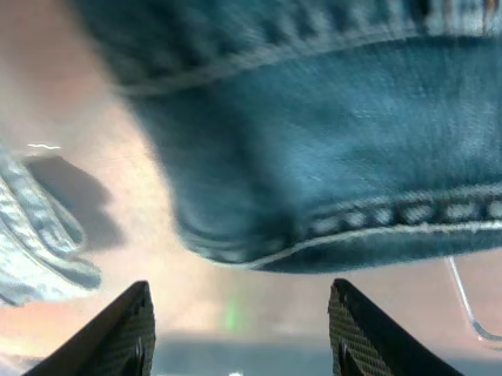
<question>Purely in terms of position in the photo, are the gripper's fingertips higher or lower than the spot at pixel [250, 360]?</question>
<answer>higher</answer>
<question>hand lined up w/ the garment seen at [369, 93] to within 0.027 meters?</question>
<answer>no</answer>
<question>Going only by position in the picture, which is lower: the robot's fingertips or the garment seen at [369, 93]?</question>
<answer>the robot's fingertips</answer>
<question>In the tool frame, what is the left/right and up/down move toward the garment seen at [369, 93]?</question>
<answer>0.055 meters right, 0.028 meters up</answer>
